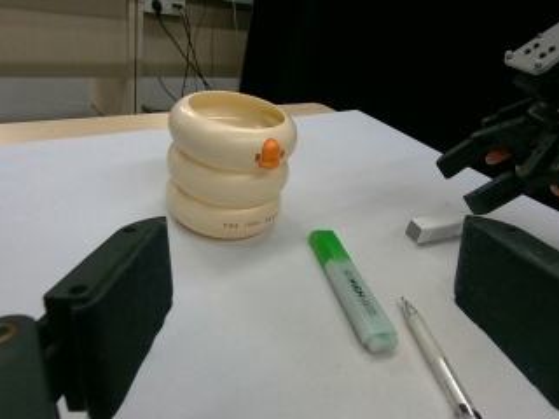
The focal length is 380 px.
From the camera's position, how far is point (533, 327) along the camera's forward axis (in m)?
0.076

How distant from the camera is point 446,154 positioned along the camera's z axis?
385mm

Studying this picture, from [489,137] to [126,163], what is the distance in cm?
36.2

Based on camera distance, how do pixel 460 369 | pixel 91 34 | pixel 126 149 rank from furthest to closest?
pixel 91 34
pixel 126 149
pixel 460 369

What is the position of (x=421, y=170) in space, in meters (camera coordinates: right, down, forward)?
(0.207, -0.057, 0.548)

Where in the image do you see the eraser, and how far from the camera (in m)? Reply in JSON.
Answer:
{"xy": [435, 229], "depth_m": 0.374}

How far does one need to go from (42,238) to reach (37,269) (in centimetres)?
3.4

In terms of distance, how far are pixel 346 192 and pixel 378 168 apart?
0.106 meters

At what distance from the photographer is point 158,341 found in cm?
22.8

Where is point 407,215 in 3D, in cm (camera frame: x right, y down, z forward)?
(14.5, 0.7, 42.5)

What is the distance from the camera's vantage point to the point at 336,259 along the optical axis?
30.8cm

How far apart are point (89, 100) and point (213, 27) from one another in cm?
87.2

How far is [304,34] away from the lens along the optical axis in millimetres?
1374

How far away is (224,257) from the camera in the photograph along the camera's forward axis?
30.4cm

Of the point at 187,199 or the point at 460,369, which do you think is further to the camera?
the point at 187,199

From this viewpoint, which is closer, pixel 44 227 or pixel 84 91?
pixel 44 227

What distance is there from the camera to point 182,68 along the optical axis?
174.3 cm

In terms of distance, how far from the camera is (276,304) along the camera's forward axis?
273 mm
